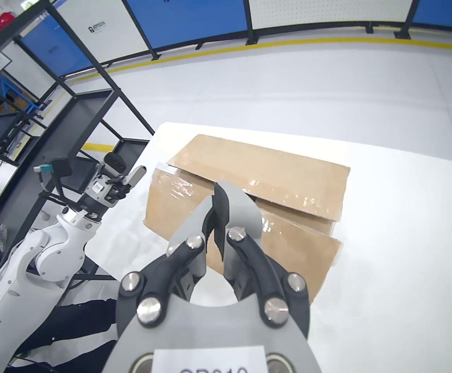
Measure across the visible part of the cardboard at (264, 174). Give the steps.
Physical size: about 32.5 cm
Endpoints: (178, 153), (343, 194)
Size in pixels = sqrt((343 - 178)^2 + (194 - 153)^2) = 170 px
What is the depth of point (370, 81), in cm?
124.2
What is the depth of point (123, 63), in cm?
278.4
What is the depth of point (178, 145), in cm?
65.6
